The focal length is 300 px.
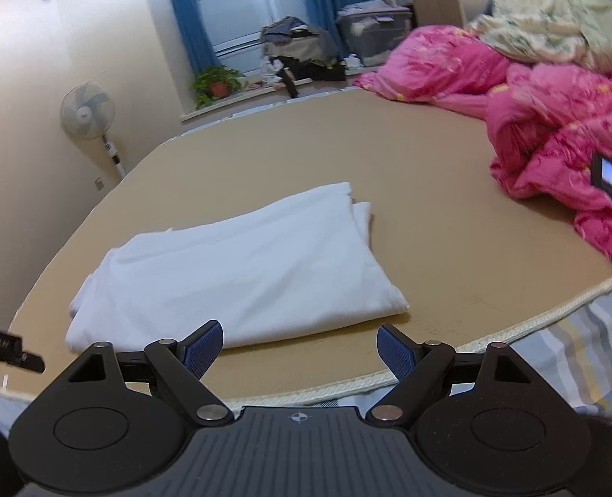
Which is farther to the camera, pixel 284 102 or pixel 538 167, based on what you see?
pixel 284 102

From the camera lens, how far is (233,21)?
204.9cm

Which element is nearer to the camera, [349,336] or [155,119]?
[349,336]

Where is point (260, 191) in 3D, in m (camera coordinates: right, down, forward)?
(-0.096, -0.120, 0.609)

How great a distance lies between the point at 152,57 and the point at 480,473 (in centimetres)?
239.8

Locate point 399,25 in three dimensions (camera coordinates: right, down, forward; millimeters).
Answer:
(686, -1638, 1630)

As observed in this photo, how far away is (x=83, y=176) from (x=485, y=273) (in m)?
2.327

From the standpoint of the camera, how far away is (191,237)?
465mm

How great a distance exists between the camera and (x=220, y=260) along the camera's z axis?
40.0 centimetres

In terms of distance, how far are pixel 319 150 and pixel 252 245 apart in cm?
43.6

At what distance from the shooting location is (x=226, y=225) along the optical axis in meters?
0.469

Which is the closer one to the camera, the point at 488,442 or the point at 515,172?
the point at 488,442

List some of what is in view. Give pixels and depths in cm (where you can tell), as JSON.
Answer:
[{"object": "fan", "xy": [88, 113], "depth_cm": 143.6}, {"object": "pink quilt", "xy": [541, 122]}]

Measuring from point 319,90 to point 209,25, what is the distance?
4.459 feet

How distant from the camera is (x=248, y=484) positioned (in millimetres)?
37

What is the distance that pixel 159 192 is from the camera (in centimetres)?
79.8

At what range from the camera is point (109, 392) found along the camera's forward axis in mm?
54

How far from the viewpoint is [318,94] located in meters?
1.533
